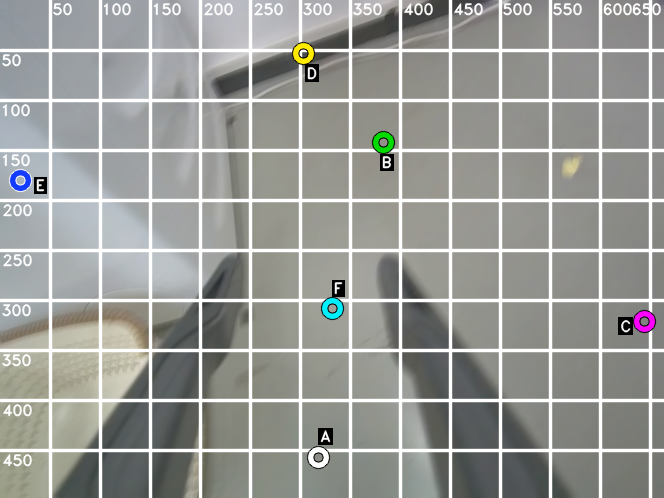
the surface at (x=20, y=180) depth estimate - 8.4 inches
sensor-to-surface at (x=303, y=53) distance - 27.4 inches
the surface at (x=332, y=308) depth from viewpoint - 18.0 inches
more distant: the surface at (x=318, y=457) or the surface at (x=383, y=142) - The surface at (x=383, y=142)
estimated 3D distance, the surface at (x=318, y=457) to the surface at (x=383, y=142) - 18.7 inches
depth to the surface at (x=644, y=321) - 15.3 inches
